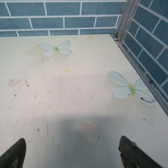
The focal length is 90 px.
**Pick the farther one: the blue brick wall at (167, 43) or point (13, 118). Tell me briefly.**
The blue brick wall at (167, 43), I'd say.

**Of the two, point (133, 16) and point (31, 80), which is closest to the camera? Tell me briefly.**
Looks like point (31, 80).

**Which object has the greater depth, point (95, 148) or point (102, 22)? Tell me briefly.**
It's point (102, 22).

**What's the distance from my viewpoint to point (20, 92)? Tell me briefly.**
Maybe 189 mm.

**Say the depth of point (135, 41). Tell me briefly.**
Around 394 mm.

